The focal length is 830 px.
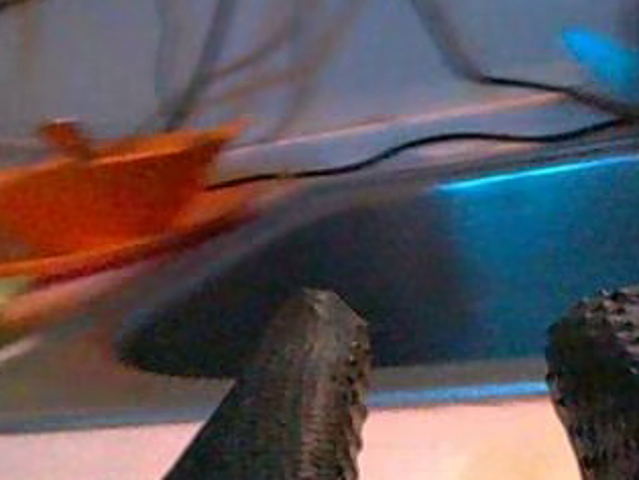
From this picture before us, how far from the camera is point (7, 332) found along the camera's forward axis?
38.0 cm

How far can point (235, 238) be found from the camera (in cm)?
51.3

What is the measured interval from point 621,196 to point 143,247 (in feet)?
0.990

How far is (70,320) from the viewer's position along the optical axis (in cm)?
38.4

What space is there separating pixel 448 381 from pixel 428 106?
1.523ft

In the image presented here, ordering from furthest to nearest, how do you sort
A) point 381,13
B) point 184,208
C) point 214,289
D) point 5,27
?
point 5,27 > point 381,13 > point 184,208 > point 214,289

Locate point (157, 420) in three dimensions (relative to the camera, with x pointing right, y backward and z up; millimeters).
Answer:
(-46, -238, -51)

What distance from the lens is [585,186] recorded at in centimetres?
52.5

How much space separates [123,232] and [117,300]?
116mm

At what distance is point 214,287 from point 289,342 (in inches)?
14.32

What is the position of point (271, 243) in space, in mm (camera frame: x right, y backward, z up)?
(-29, -513, -2)

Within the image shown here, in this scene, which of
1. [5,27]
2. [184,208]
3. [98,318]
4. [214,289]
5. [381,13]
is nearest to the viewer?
[98,318]

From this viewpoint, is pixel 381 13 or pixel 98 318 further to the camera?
pixel 381 13

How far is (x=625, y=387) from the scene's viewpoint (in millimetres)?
78

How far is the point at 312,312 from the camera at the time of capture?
0.318 feet

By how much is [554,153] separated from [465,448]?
1.338 ft

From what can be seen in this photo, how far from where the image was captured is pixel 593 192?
0.524 meters

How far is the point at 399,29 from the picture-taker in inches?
24.82

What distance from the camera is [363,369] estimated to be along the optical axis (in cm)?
9.4

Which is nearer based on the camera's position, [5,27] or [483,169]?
[483,169]

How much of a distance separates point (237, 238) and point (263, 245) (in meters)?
0.019

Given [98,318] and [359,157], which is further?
[359,157]

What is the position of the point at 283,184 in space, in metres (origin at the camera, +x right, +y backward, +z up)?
(-0.027, -0.649, 0.044)
